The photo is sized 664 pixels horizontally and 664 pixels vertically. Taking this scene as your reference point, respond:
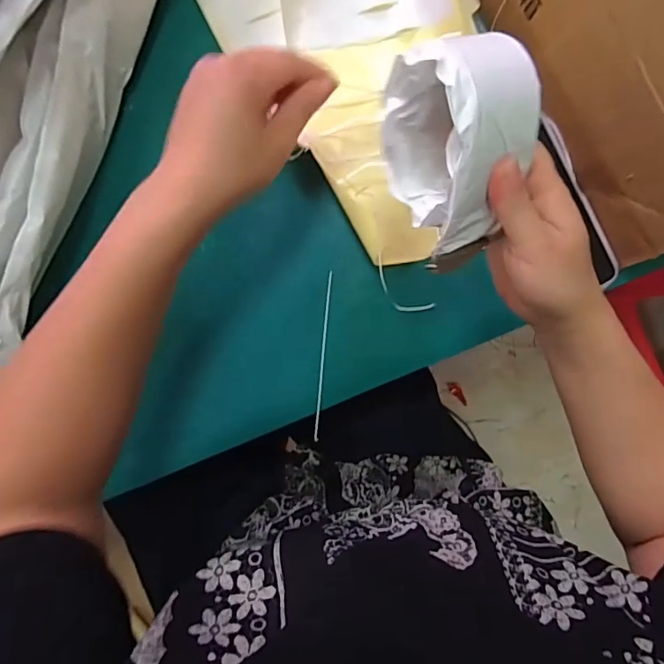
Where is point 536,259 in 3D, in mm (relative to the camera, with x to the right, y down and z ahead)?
(114, -40, 261)

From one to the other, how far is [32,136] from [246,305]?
18.5 cm

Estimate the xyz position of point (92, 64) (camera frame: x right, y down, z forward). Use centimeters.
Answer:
(-17.0, -19.2, 38.4)

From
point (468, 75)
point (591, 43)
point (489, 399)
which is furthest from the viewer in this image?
point (489, 399)

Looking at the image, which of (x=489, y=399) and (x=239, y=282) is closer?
(x=239, y=282)

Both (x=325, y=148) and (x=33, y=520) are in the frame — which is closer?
(x=33, y=520)

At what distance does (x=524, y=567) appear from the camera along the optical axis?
0.823 ft

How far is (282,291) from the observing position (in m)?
0.43

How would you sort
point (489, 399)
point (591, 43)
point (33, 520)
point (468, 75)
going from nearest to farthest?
point (468, 75) < point (33, 520) < point (591, 43) < point (489, 399)

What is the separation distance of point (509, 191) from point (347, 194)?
169 millimetres

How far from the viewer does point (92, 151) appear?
402 mm

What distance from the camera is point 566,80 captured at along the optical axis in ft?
1.24

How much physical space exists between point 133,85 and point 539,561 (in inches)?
17.80

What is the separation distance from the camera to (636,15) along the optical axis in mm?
312

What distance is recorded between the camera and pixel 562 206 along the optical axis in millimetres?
258

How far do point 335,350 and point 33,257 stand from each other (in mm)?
229

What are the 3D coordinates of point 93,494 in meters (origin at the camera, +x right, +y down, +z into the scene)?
(-0.140, 0.097, 0.310)

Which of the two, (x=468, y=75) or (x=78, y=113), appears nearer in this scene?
(x=468, y=75)

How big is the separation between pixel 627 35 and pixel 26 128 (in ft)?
1.38

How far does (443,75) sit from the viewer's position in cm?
22.6

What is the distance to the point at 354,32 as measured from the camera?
41.2cm

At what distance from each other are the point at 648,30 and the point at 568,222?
17.1cm

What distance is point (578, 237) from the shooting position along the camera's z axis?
26.2cm
